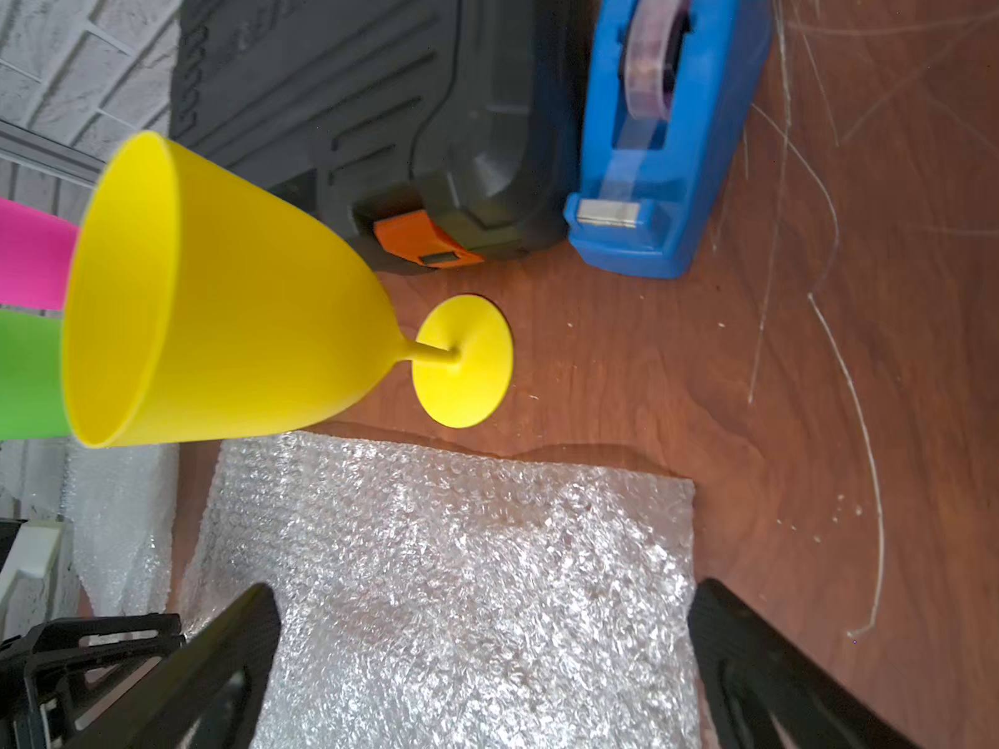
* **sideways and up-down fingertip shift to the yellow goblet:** 65 mm to the left / 49 mm up
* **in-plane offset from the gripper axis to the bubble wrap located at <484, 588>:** 4 mm to the left / 115 mm down
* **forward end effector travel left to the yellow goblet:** 36 mm
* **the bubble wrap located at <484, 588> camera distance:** 230 mm
